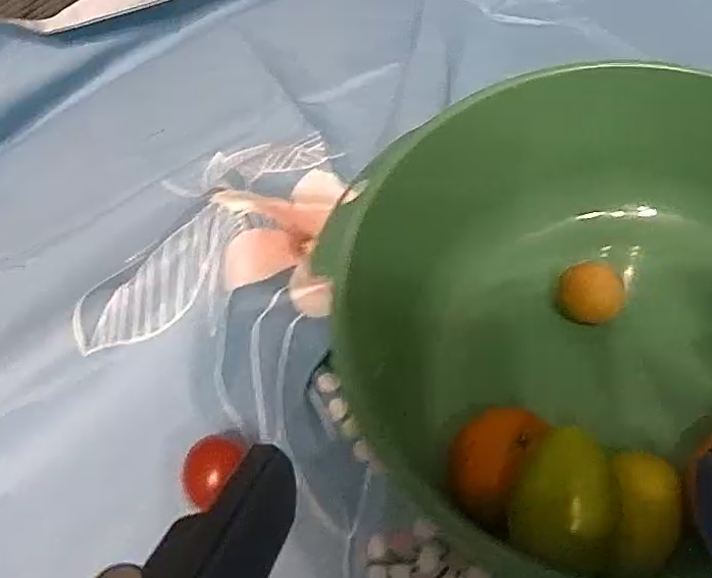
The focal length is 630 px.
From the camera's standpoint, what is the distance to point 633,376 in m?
0.23

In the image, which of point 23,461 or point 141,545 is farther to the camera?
point 23,461

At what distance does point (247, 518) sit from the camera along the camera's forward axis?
95mm

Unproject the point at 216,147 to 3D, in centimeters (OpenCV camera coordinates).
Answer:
(-8.5, -8.3, 36.2)

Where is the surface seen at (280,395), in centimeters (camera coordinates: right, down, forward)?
(-3.0, 4.0, 23.8)

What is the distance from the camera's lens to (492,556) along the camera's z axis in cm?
13.6

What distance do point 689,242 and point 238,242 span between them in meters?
0.20

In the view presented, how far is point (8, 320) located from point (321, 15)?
29.7 centimetres

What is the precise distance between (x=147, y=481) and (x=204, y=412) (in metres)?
0.04

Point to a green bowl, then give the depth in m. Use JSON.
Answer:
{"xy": [397, 235], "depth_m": 0.219}

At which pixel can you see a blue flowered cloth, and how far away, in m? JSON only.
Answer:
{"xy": [41, 235], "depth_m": 0.353}

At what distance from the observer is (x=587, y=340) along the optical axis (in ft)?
0.78

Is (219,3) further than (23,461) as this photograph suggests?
Yes

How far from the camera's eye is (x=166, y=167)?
1.189 feet

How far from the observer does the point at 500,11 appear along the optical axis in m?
0.39

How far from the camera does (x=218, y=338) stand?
0.865ft

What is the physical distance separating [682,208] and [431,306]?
123 mm

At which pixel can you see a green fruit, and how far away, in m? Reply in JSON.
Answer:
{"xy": [560, 487], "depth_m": 0.157}

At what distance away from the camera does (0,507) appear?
253mm
